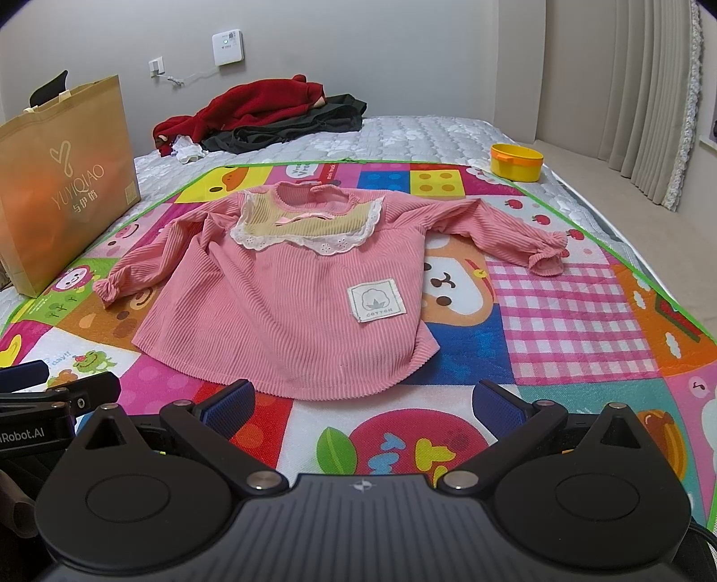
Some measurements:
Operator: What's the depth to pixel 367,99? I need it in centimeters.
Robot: 125.4 centimeters
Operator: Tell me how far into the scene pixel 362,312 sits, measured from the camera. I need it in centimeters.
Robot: 32.8 centimeters
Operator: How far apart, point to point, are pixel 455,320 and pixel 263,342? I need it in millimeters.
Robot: 196 millimeters
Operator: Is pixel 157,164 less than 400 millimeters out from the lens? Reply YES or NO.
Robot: NO
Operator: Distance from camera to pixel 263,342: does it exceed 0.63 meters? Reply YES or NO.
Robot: NO
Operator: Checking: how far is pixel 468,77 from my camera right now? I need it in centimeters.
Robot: 114.4 centimeters
